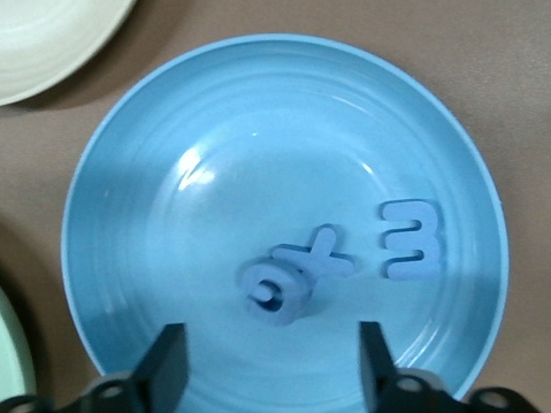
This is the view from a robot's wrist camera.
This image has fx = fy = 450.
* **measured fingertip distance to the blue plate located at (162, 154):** 10 centimetres
